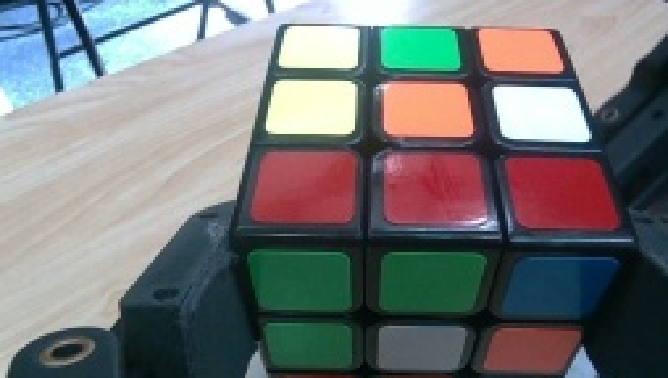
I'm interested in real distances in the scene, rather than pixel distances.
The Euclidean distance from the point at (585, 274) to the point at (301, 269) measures 3.8 cm.
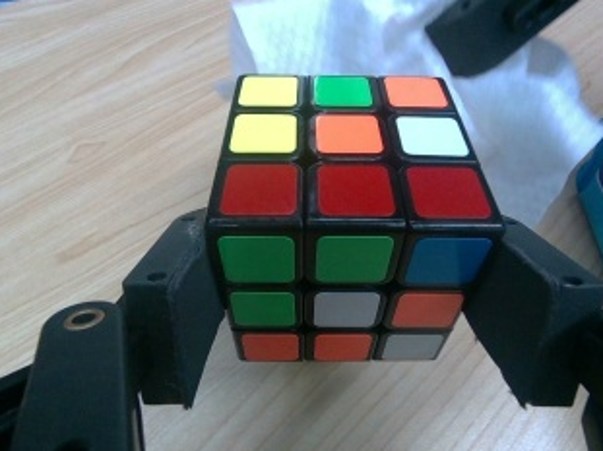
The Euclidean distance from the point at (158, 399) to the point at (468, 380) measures 12.3 cm.
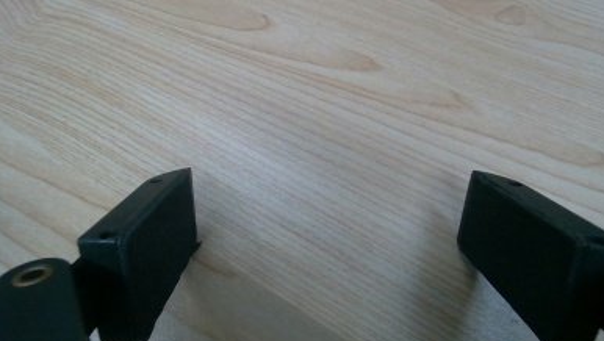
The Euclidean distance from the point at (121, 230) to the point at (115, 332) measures 2.0 cm.
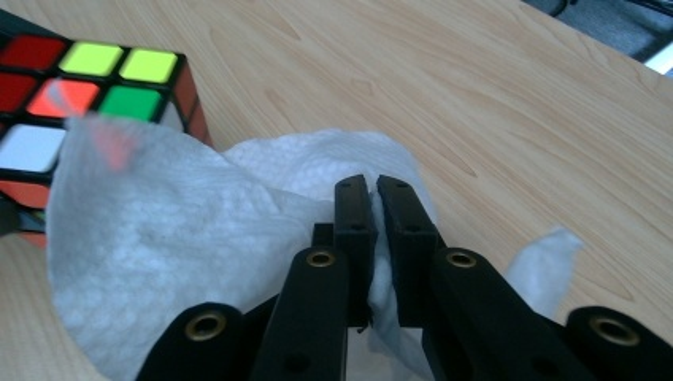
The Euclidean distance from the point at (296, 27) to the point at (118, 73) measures 20.9 cm.
